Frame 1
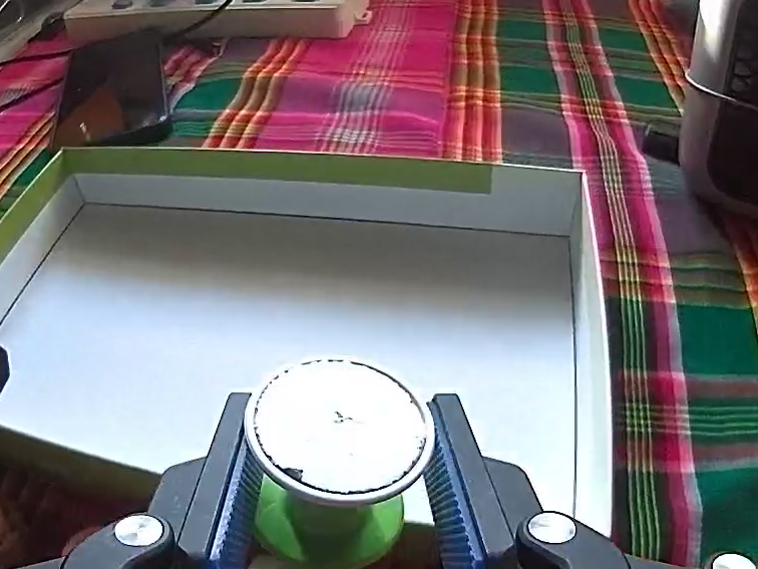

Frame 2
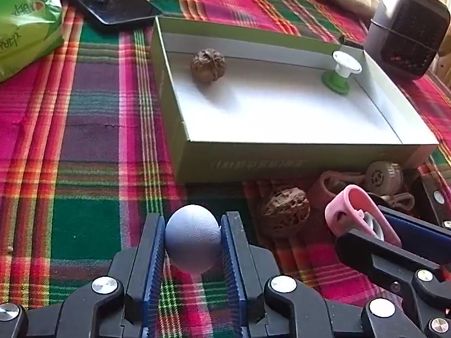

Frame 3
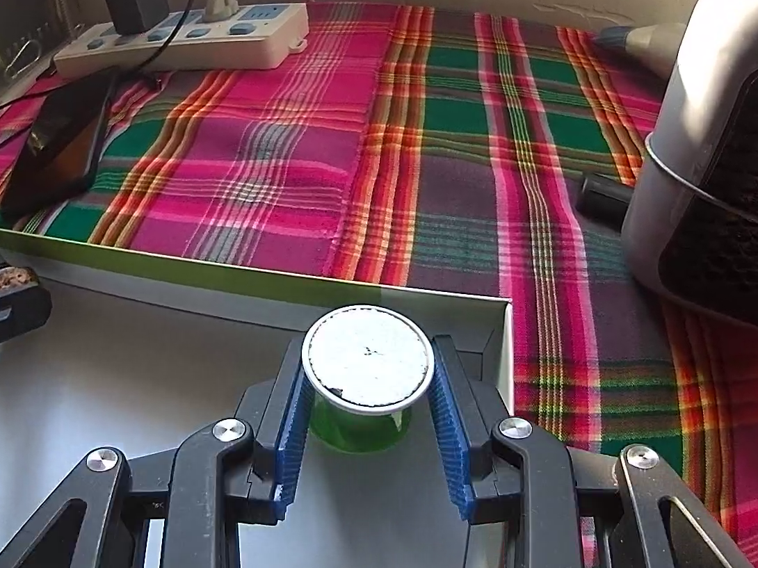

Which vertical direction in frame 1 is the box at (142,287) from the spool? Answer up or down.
up
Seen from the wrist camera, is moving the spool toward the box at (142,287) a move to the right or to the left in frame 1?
left
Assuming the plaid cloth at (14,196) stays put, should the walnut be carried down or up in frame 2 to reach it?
down
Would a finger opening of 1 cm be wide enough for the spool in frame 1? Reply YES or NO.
NO
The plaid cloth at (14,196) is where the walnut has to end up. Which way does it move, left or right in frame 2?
left
